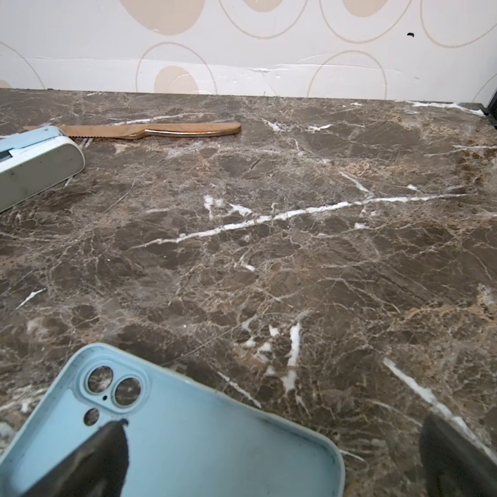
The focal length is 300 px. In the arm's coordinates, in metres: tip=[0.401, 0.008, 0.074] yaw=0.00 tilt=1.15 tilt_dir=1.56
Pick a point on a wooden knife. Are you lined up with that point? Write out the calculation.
Wooden knife: pixel (152, 131)
Going straight down, the gripper lands at: (268, 462)
Offset right in the image ≈ -0.116 m
Offset up in the image ≈ 0.265 m
Image right, in the arm's axes = (cos(yaw), sin(yaw)) = (cos(0.00), sin(0.00)) = (1.000, 0.000)
Image up, in the arm's axes = (-sin(yaw), cos(yaw)) = (0.000, 1.000)
Move = offset right × image right + offset up × image up = -0.116 × (1.000, 0.000) + 0.265 × (0.000, 1.000) = (-0.116, 0.265) m
Goal = tip + move = (0.401, 0.008) + (-0.116, 0.265) = (0.285, 0.273) m
Length of the move = √((-0.116)² + 0.265²) = 0.289 m
Lined up (within 0.02 m)? 0.289 ≥ 0.02, so no
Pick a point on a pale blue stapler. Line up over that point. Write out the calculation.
Pale blue stapler: pixel (0, 177)
Going straight down, the gripper lands at: (268, 462)
Offset right in the image ≈ -0.200 m
Offset up in the image ≈ 0.169 m
Image right, in the arm's axes = (cos(yaw), sin(yaw)) = (cos(0.00), sin(0.00)) = (1.000, 0.000)
Image up, in the arm's axes = (-sin(yaw), cos(yaw)) = (0.000, 1.000)
Move = offset right × image right + offset up × image up = -0.200 × (1.000, 0.000) + 0.169 × (0.000, 1.000) = (-0.200, 0.169) m
Goal = tip + move = (0.401, 0.008) + (-0.200, 0.169) = (0.201, 0.177) m
Length of the move = √((-0.200)² + 0.169²) = 0.262 m
Already lined up (within 0.02 m)? 0.262 ≥ 0.02, so no
